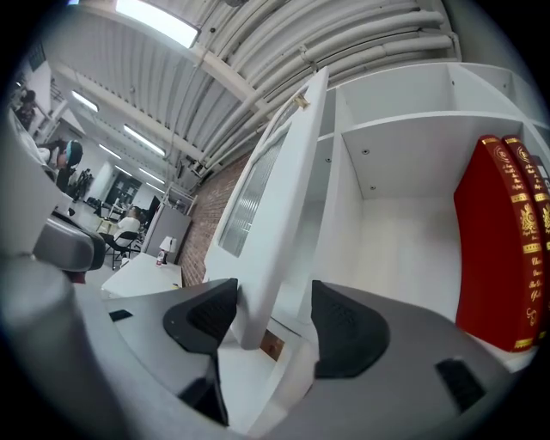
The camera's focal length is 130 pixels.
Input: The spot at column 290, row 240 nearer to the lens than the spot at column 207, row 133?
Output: Yes
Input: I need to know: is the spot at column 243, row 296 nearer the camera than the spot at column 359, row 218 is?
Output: Yes
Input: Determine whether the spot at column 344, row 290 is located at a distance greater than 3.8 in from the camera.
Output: No
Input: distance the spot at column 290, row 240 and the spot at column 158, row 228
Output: The spot at column 158, row 228 lies at a distance from the spot at column 290, row 240 of about 92.0 in.
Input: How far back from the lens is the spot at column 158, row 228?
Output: From the look of it, the spot at column 158, row 228 is 62.2 in from the camera.
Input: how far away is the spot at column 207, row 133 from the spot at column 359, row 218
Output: The spot at column 207, row 133 lies at a distance from the spot at column 359, row 218 of about 104.0 in.
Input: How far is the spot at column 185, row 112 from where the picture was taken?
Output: The camera is separated from the spot at column 185, row 112 by 59.1 in.
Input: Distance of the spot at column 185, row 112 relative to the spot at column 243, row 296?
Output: Straight-line distance, the spot at column 243, row 296 to the spot at column 185, row 112: 106.6 in.
